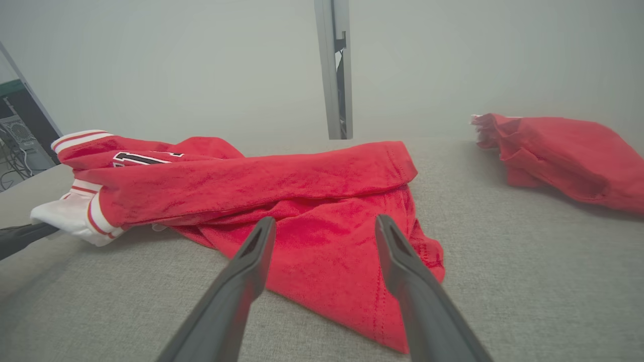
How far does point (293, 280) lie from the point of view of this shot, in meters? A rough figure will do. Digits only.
0.16
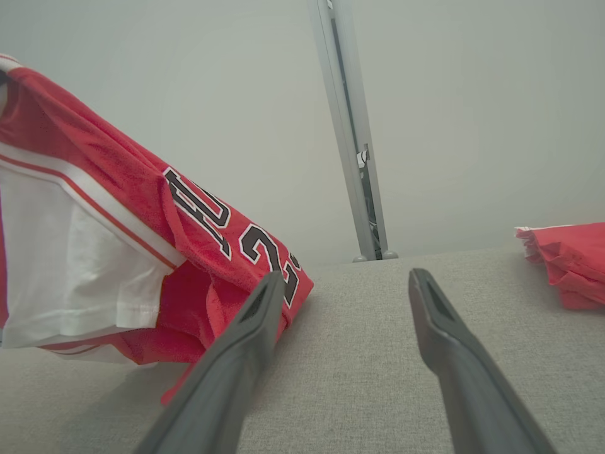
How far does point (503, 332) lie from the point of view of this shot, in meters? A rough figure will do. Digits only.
0.25
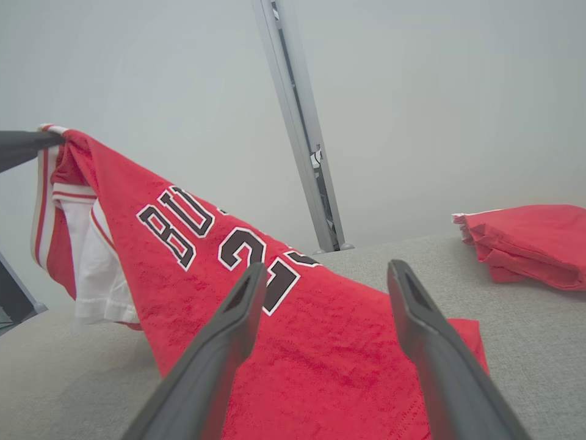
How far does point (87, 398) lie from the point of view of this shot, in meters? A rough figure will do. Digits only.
0.30
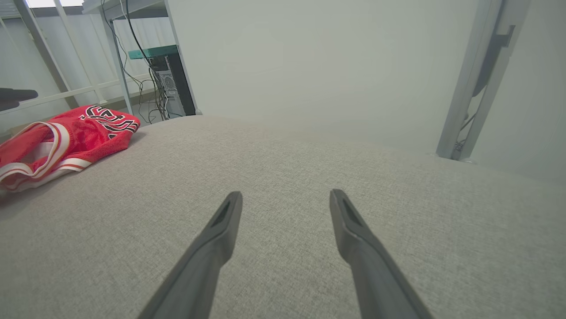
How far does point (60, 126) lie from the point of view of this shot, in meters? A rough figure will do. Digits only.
0.31
